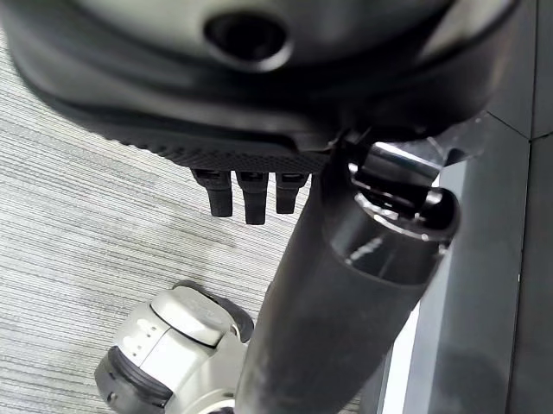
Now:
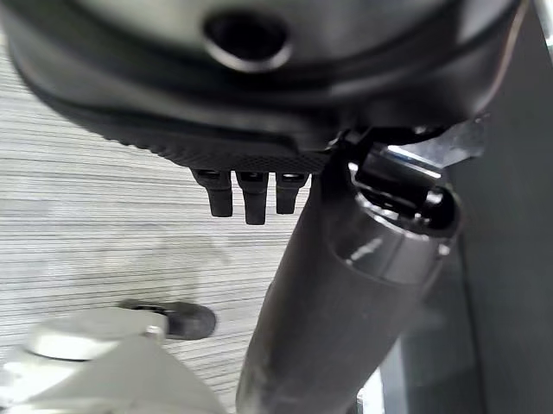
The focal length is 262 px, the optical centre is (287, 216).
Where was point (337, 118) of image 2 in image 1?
on the gripper
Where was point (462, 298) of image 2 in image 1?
[494, 397]
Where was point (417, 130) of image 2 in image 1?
on the gripper
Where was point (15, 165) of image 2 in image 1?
hidden
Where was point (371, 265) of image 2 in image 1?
on the gripper
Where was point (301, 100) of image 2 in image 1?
on the gripper
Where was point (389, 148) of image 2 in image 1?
moved
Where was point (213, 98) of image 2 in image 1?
on the gripper
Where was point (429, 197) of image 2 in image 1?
on the gripper
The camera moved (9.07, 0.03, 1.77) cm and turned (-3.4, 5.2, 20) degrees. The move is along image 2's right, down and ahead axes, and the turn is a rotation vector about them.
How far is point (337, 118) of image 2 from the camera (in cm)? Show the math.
In image 1: it moves with the camera, so can't triangulate
Estimated depth ≈ 5.7 cm
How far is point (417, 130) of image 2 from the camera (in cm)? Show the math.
In image 1: it moves with the camera, so can't triangulate
Estimated depth ≈ 6.7 cm
